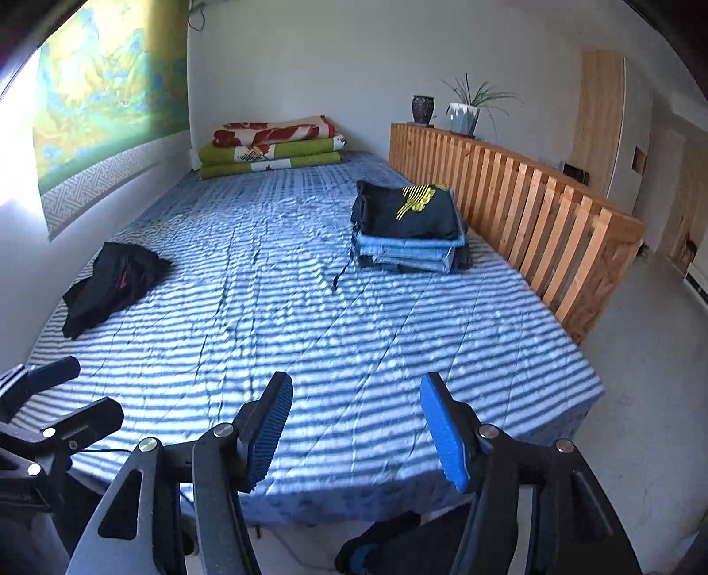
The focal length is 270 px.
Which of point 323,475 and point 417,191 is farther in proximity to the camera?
point 417,191

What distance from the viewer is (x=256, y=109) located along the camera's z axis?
1447mm

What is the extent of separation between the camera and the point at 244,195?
3.450 ft

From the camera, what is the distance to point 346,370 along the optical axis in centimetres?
41.0

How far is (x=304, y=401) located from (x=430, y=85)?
7.246 ft

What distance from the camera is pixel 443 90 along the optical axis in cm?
151.7

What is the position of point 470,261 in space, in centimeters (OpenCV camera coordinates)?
(29.2, -11.4, 63.9)

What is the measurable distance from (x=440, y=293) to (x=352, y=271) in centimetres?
19.6

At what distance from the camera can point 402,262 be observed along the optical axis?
1.893ft

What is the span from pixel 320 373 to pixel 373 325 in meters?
0.133

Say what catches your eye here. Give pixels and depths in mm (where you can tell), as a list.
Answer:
- thin dark cord (335,281)
- bed (310,354): 431 mm
- crumpled black garment (115,283)

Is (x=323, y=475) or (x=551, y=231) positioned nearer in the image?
(x=323, y=475)

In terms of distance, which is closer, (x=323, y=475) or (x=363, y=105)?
(x=323, y=475)

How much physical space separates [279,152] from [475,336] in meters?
1.450

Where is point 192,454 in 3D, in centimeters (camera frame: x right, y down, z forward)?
(-4.8, 4.4, 6.1)

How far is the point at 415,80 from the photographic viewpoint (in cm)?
145.9

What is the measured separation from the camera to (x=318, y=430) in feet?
1.097

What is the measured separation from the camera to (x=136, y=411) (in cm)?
31.9
